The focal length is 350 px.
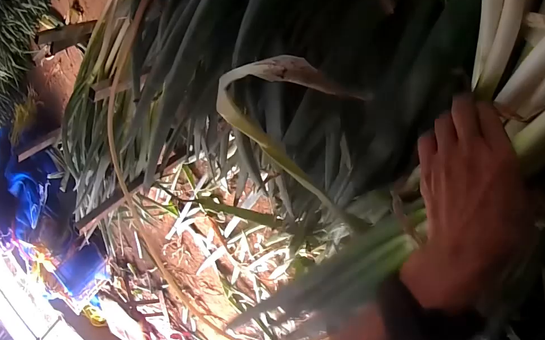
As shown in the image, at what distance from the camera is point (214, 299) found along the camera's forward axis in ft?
4.753

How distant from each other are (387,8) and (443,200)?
20.6cm

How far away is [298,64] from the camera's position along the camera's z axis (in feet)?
1.111

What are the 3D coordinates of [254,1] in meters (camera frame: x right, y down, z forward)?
(-0.026, -0.161, 0.306)

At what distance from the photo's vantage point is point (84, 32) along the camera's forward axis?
77.4 centimetres

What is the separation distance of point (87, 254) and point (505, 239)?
1.804 meters

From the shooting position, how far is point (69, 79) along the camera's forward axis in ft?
4.306

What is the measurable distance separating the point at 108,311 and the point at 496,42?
1.873 metres

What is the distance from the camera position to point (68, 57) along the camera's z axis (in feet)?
4.063

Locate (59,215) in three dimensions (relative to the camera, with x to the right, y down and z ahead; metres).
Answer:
(-1.129, 0.188, 1.548)

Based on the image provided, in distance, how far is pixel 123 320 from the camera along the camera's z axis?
58.91 inches

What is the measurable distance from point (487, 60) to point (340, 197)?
0.274 m

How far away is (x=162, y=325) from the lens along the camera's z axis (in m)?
1.772

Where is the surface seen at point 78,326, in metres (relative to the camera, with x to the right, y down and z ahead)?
(-1.415, 0.981, 1.947)

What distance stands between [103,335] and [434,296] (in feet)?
7.629

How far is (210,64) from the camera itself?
379 mm

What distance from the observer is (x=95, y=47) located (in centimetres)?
79.3

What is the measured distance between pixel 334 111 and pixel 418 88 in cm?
11.6
